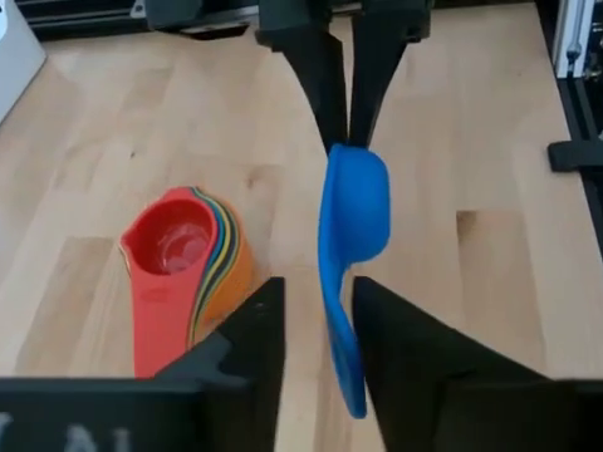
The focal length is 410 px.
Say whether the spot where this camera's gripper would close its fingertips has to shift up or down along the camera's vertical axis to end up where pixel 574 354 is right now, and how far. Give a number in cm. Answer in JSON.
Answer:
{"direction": "down", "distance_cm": 6.1}

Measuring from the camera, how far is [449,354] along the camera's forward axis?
0.07 metres

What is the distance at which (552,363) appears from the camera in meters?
0.26

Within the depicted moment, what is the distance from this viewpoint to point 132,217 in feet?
1.16

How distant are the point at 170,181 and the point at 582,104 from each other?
0.37 m

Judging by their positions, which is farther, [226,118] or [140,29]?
[140,29]

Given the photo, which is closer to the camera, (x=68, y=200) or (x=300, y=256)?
(x=300, y=256)

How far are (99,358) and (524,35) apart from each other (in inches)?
18.92

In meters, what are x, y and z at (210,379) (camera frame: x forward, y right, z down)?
(0.057, -0.013, 0.022)

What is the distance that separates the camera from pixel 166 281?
24.4cm

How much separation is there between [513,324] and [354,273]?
0.358 feet

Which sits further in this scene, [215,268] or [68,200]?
[68,200]

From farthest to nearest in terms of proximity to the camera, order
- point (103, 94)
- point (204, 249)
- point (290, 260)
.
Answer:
1. point (103, 94)
2. point (290, 260)
3. point (204, 249)

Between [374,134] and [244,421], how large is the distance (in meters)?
0.34

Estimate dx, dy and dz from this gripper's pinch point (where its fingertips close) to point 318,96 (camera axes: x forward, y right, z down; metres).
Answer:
(0.080, 0.004, -0.080)

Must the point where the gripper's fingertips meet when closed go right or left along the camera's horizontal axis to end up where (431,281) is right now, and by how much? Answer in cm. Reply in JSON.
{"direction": "right", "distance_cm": 8.8}

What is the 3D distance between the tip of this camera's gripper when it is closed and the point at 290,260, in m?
0.21

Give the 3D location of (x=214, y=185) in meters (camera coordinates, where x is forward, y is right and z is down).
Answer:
(0.362, -0.079, -0.037)

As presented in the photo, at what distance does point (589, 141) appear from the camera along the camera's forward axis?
0.34 m

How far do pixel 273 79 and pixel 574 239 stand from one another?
302mm

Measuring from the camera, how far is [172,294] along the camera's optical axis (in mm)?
241

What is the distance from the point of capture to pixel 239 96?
1.364 feet

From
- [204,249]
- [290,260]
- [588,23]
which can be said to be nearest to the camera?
[204,249]

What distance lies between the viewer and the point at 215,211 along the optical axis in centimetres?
26.4

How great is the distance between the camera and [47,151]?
1.348ft

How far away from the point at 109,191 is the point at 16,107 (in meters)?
0.20

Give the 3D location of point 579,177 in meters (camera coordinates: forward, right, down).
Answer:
(0.326, 0.214, -0.037)
